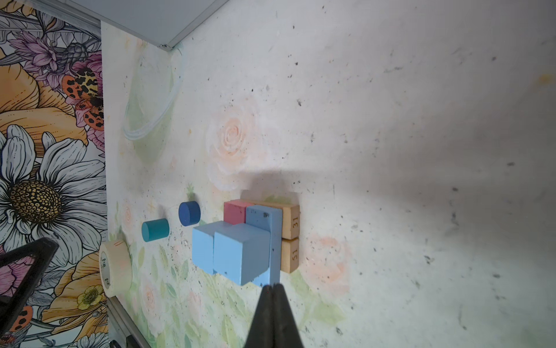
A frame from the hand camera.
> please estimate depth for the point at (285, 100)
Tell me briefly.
The point at (285, 100) sits about 0.172 m away.
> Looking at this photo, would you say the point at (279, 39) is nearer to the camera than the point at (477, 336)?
no
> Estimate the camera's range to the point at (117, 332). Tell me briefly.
It's roughly 0.537 m from the lens.
